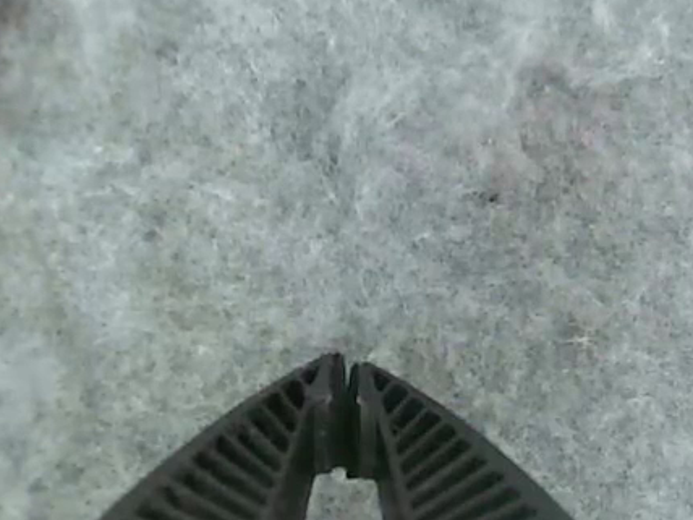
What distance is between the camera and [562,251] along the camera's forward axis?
15.5cm

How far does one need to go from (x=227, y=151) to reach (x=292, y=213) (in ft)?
0.056

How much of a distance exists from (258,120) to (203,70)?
0.046 feet

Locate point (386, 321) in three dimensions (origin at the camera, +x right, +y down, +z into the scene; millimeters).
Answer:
(8, 12, 146)

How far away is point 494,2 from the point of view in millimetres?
158

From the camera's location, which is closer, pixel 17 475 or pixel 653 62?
pixel 17 475

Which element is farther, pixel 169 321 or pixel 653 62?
pixel 653 62

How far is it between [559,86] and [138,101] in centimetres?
8.8

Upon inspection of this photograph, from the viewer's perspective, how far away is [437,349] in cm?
14.7

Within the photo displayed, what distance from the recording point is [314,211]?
14.5 centimetres

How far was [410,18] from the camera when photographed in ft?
0.506

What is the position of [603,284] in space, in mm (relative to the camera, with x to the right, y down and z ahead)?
(56, 5, 156)

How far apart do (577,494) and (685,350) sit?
0.041 meters

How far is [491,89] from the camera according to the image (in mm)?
156

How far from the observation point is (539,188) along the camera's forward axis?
0.156 m

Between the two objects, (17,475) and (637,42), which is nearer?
(17,475)

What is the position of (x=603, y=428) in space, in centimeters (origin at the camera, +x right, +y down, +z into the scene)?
(5.5, 3.6, 15.2)

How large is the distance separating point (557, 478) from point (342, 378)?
5.4 centimetres

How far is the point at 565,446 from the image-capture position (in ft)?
0.493

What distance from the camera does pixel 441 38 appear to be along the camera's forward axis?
15.5 cm
